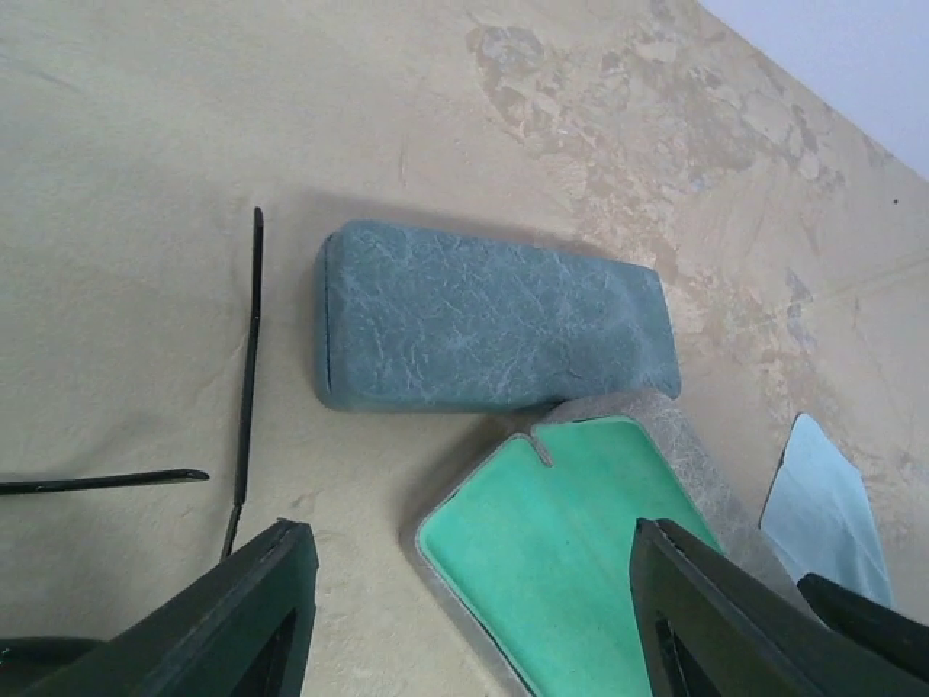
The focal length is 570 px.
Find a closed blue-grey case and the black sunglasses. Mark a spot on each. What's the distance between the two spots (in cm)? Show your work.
Closed blue-grey case: at (494, 321), depth ≈ 21.3 cm
Black sunglasses: at (248, 378), depth ≈ 19.4 cm
Difference across the image ≈ 8.7 cm
Depth difference = 21.3 − 19.4 = 1.9 cm
Distance = √(difference across the image² + depth difference²) = √(8.7² + 1.9²) = 8.9 cm
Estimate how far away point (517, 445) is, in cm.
22.7
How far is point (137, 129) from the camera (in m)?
0.200
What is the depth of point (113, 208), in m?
0.189
